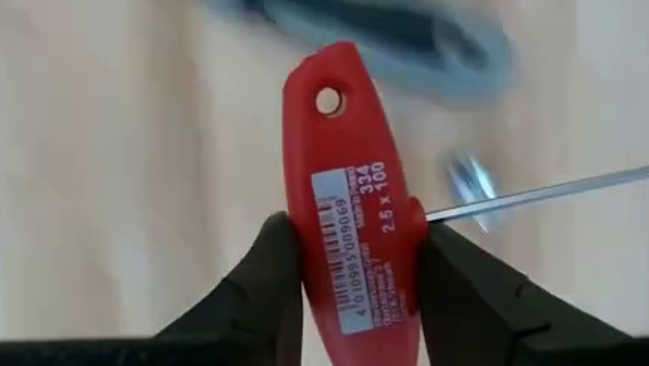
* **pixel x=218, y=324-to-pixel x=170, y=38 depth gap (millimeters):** 108
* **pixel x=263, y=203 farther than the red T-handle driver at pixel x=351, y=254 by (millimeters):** 85
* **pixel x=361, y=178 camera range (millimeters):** 93
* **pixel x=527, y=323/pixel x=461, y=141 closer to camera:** pixel x=527, y=323
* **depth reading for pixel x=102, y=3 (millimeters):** 168
